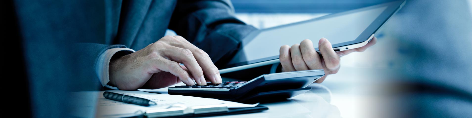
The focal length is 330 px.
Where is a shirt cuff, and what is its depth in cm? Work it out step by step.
Pixel: (106, 64)
Endpoints: (100, 82), (117, 48)
Size in the image = √((117 − 100)² + (82 − 48)²) = 38 px
Real size ≈ 7.3 cm
Distance = focal length × real size / size in the image = 330 × 7.3 / 38 = 63.4 cm
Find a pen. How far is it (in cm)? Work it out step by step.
Pixel: (128, 99)
Endpoints: (103, 94), (156, 104)
Size in the image = √((156 − 103)² + (104 − 94)²) = 54 px
Real size ≈ 7.9 cm
Distance = focal length × real size / size in the image = 330 × 7.9 / 54 = 48.3 cm
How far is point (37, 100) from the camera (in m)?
0.272
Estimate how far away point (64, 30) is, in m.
0.275
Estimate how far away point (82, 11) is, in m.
0.281
